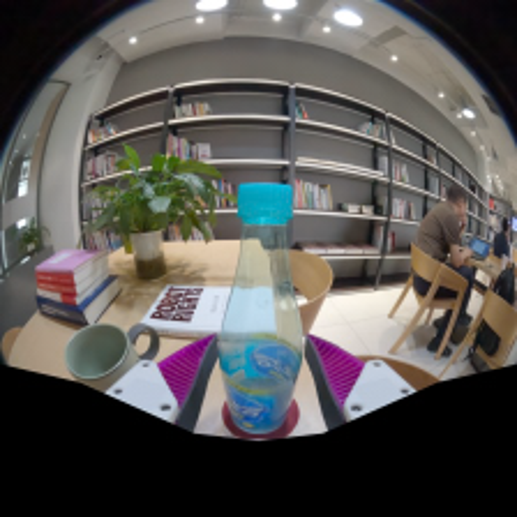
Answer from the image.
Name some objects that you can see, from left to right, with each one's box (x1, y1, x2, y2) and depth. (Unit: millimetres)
- green potted plant: [83, 145, 235, 279]; 369 mm
- white book: [141, 284, 231, 337]; 348 mm
- stacked book: [166, 134, 212, 162]; 1448 mm
- stacked book: [175, 102, 212, 118]; 1377 mm
- white book: [196, 143, 212, 162]; 1575 mm
- wooden chair: [289, 249, 332, 335]; 745 mm
- stacked book: [293, 180, 332, 210]; 1734 mm

